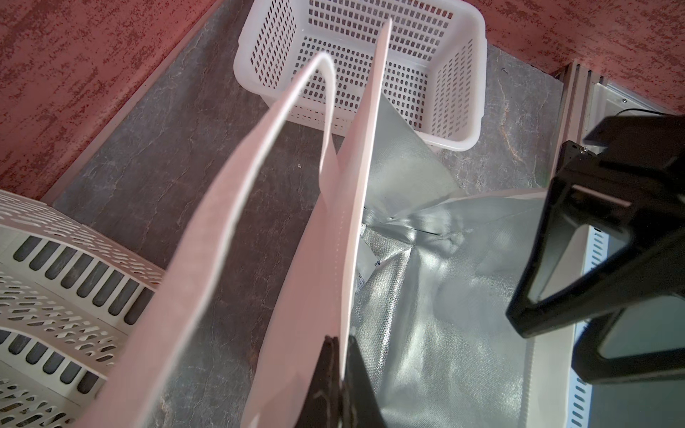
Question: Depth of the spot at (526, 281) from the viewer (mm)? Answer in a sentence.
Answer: Along the camera's viewing axis, the spot at (526, 281) is 134 millimeters out.

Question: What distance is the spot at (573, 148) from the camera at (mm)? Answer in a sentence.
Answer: From where the picture was taken, the spot at (573, 148) is about 478 millimeters away.

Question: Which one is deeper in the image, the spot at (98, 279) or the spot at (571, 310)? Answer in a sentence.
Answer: When the spot at (571, 310) and the spot at (98, 279) are compared by camera distance, the farther is the spot at (98, 279).

